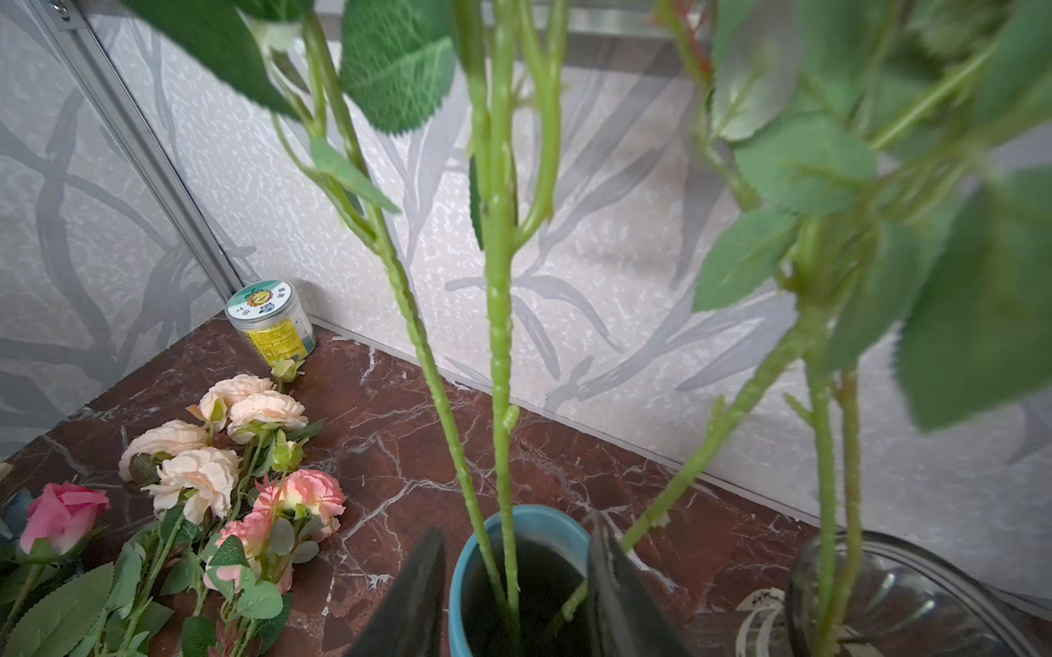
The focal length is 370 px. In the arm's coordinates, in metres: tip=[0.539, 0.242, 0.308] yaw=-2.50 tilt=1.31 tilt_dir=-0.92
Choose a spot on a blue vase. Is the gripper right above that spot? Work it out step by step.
Blue vase: at (458, 598)
Going straight down, the gripper lands: below the picture
Gap right in the picture ≈ -0.025 m
Gap up in the picture ≈ 0.009 m
Picture right, in the arm's axes = (cos(yaw), sin(yaw)) = (cos(-2.50), sin(-2.50)) = (-0.801, -0.598)
Picture up, in the arm's axes = (-sin(yaw), cos(yaw)) = (0.598, -0.801)
Move = gap right * picture right + gap up * picture up = -0.025 * (-0.801, -0.598) + 0.009 * (0.598, -0.801) = (0.025, 0.008) m
Goal = tip + move = (0.539, 0.242) + (0.025, 0.008) = (0.564, 0.250) m
Length of the move = sqrt(0.025^2 + 0.008^2) = 0.026 m
Lined up (within 0.02 m)? 0.026 >= 0.02, so no
